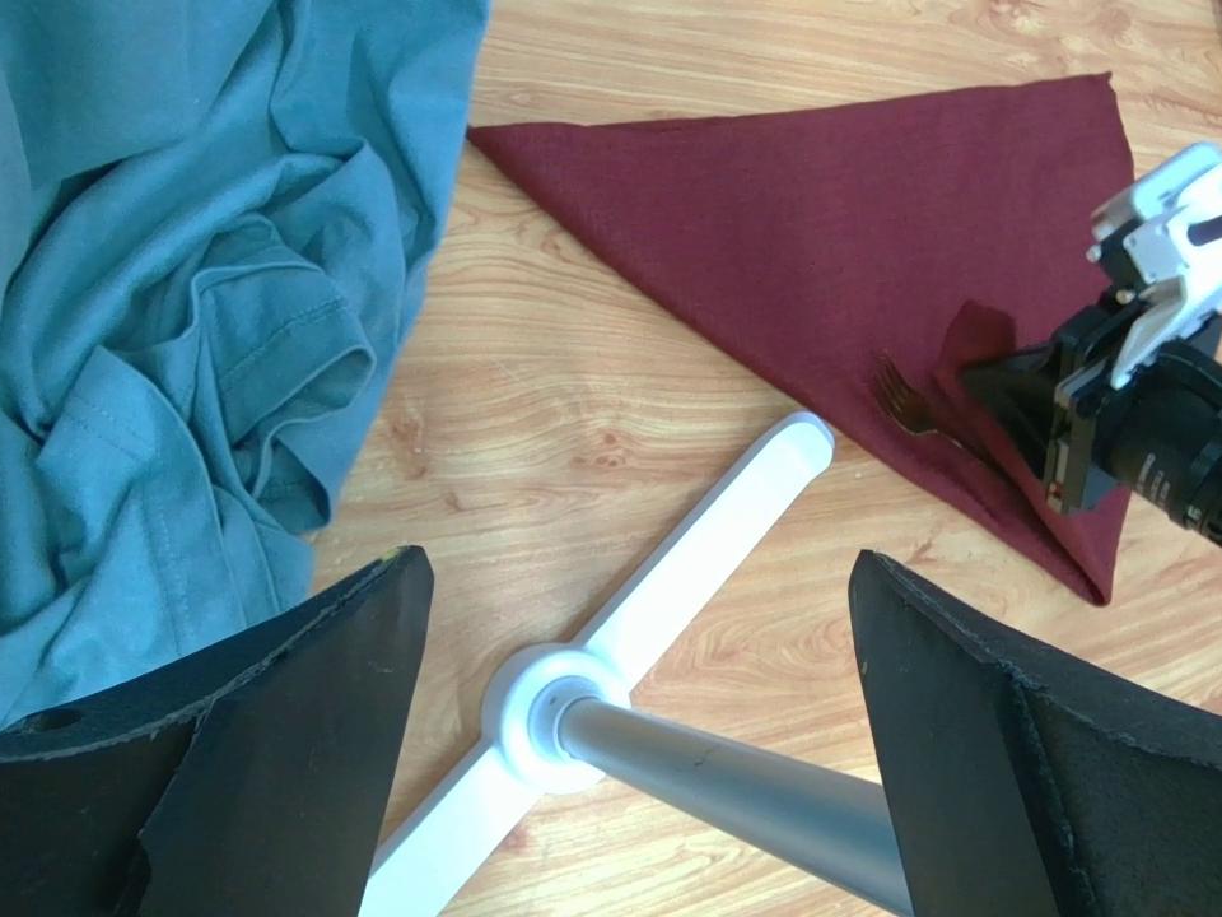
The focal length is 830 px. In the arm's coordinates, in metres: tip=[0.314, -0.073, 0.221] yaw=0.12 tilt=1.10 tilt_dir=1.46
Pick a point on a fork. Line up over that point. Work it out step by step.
Fork: at (917, 412)
Where the gripper would land: (423, 593)
Gap right in the picture ≈ 0.268 m
Gap up in the picture ≈ 0.107 m
Picture right, in the arm's axes = (cos(yaw), sin(yaw)) = (cos(0.12), sin(0.12)) = (0.993, 0.120)
Picture up, in the arm's axes = (-sin(yaw), cos(yaw)) = (-0.120, 0.993)
Move = gap right × picture right + gap up × picture up = 0.268 × (0.993, 0.120) + 0.107 × (-0.120, 0.993) = (0.253, 0.138) m
Goal = tip + move = (0.314, -0.073) + (0.253, 0.138) = (0.567, 0.065) m
Distance to move = √(0.253² + 0.138²) = 0.288 m
Lined up before moving (within 0.02 m)? 0.288 ≥ 0.02, so no
